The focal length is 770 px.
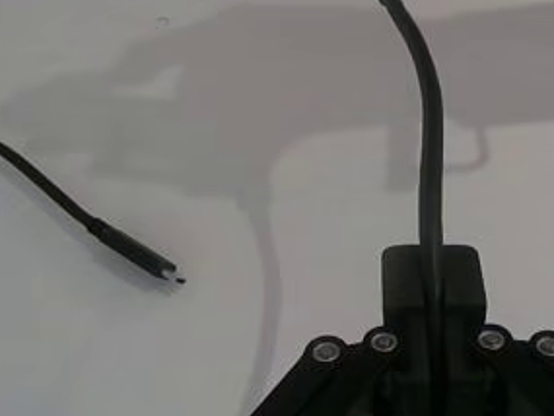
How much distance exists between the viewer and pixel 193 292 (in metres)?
0.28

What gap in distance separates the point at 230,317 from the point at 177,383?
0.091 feet

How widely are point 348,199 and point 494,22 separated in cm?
11.6

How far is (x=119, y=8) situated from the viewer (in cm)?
36.4

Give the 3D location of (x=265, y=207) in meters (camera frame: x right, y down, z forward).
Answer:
(-0.004, 0.000, 0.294)

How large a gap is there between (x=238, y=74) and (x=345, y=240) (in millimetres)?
96

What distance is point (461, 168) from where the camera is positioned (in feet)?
0.96

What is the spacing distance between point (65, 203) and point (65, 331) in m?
0.05

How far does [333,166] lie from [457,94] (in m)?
0.06

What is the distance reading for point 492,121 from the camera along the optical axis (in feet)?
1.00

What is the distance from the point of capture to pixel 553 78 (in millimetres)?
313

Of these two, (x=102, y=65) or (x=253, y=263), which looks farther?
(x=102, y=65)

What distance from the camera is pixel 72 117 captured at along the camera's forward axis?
0.33 meters

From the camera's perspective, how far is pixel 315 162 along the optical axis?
30.4cm

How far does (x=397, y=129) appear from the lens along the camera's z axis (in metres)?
0.31

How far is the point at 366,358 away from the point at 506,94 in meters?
0.20

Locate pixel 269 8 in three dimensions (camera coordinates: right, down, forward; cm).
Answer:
(-0.3, -9.2, 35.8)

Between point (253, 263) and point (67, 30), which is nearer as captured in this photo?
point (253, 263)

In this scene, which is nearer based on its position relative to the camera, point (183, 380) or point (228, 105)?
point (183, 380)

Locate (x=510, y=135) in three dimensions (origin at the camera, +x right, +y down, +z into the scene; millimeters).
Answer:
(94, -29, 299)

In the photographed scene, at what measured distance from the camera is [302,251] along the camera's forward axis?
28.2 centimetres
